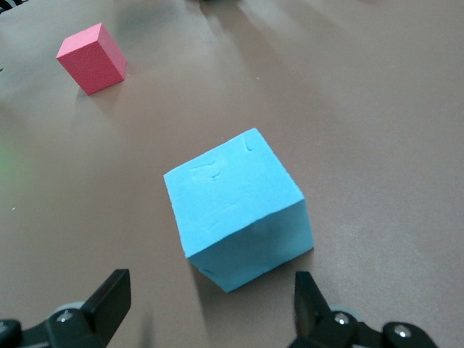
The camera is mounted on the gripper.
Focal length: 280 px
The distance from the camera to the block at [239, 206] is 13.9 cm.
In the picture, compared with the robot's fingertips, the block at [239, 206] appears higher.
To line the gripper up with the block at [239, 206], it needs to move 1.3 cm right.
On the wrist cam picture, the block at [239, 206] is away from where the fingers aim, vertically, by 4.7 cm up.
